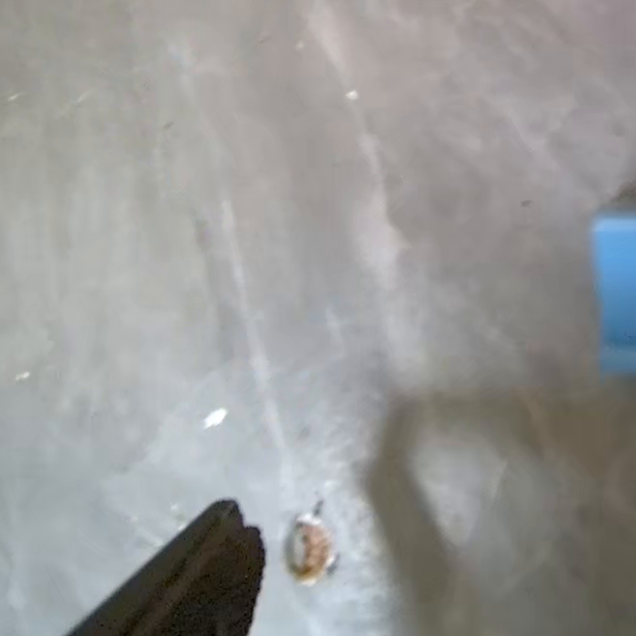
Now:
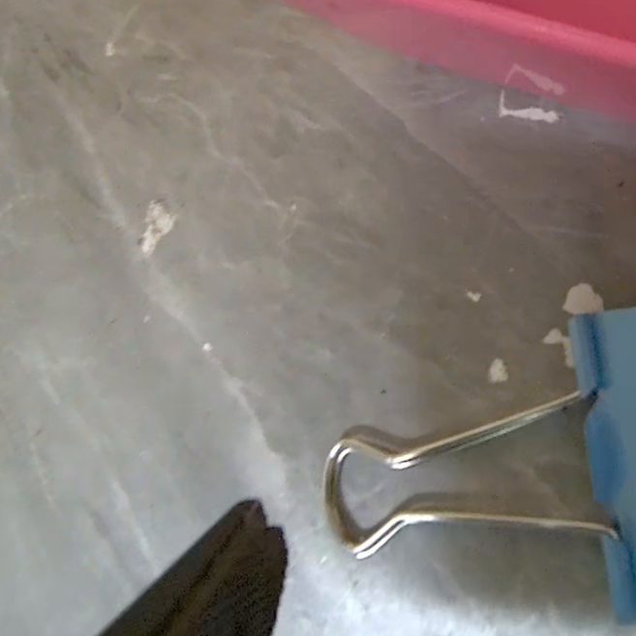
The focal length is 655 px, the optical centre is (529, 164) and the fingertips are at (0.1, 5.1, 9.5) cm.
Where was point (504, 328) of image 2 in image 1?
out of view
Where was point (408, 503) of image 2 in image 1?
[519, 327]
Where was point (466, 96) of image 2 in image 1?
out of view
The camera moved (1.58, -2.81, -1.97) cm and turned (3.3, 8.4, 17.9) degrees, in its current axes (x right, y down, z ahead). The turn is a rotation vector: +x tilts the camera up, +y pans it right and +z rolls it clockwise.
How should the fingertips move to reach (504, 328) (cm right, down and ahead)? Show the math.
In image 1: out of view, so can't triangulate
Estimated depth ≈ 13.4 cm
Right of the camera ≈ -0.5 cm
Down from the camera ≈ 3.1 cm
Offset = (right, down, depth) - fingertips = (-0.5, 3.1, 13.4) - (0.1, 5.1, 9.5) = (-0.6, -2.0, 3.9) cm
Is that point where the fingertips would close? no
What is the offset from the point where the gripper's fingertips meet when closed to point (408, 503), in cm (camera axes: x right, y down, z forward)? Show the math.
In image 1: (519, 327)
Lens distortion: small, but non-square pixels can throw off triangulation
Estimated depth ≈ 13.2 cm
Right of the camera ≈ -2.5 cm
Down from the camera ≈ 6.4 cm
Offset = (right, down, depth) - fingertips = (-2.5, 6.4, 13.2) - (0.1, 5.1, 9.5) = (-2.6, 1.3, 3.7) cm
Is that point where the fingertips would close? no
